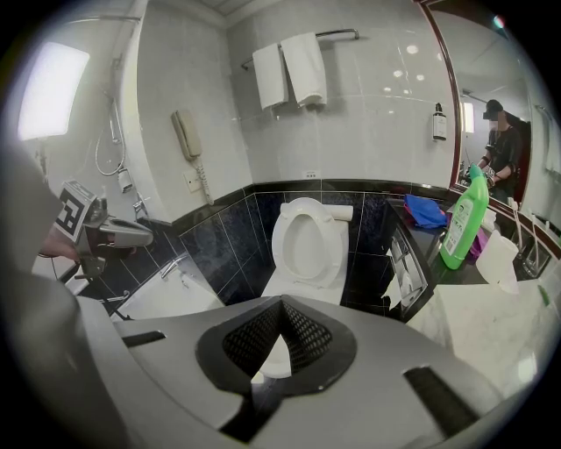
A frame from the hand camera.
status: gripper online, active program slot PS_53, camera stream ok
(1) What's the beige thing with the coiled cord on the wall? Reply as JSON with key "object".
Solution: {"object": "telephone"}
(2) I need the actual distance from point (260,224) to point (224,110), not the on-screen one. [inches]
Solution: 31.5in
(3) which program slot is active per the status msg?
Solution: The active program slot is PS_53.
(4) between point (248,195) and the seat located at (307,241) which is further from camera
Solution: point (248,195)
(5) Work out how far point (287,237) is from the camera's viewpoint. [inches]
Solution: 25.2in
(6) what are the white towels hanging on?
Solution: The white towels are hanging on a metal rail on the wall.
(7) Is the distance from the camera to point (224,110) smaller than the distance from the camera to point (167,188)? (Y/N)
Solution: N
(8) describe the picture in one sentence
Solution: A fisheye wrist-camera view of a tiled bathroom with a toilet, a tub and shower on the left, and a cluttered counter with a mirror on the right.
